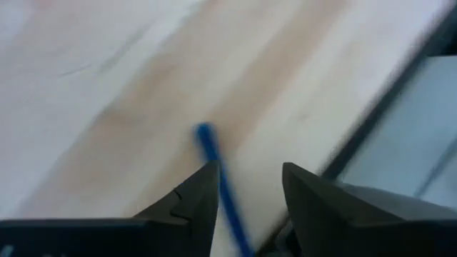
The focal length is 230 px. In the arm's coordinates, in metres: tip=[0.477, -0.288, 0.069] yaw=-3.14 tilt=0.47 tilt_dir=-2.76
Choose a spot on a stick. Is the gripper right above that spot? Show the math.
Stick: at (209, 143)
Going straight down, the gripper lands at: (221, 152)
Gap right in the image ≈ -0.009 m
Gap up in the image ≈ 0.007 m
Image right, in the arm's axes = (cos(yaw), sin(yaw)) = (cos(-3.14), sin(-3.14)) = (-1.000, -0.002)
Image up, in the arm's axes = (-sin(yaw), cos(yaw)) = (0.002, -1.000)
Move = gap right × image right + gap up × image up = -0.009 × (-1.000, -0.002) + 0.007 × (0.002, -1.000) = (0.009, -0.007) m
New position = tip + move = (0.477, -0.288) + (0.009, -0.007) = (0.486, -0.295) m
Length of the move = √(0.009² + (-0.007)²) = 0.011 m
Lined up (within 0.02 m)? 0.011 < 0.02, so yes
